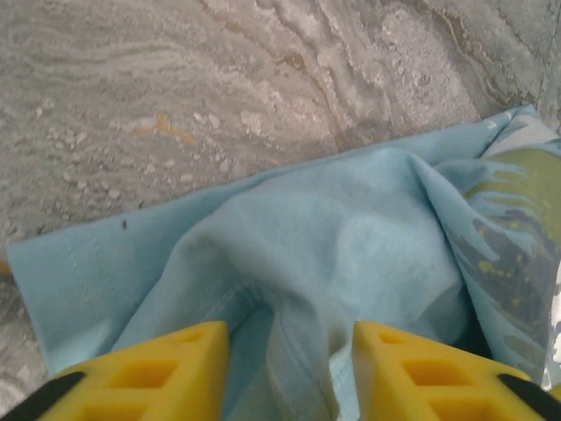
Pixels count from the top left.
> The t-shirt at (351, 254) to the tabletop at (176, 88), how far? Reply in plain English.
Close to 0.084 metres.
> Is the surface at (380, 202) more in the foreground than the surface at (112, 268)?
no
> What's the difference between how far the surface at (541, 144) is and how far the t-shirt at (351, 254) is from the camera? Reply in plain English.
Roughly 0.065 metres farther from the camera.
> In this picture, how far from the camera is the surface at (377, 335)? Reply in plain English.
0.080 metres.
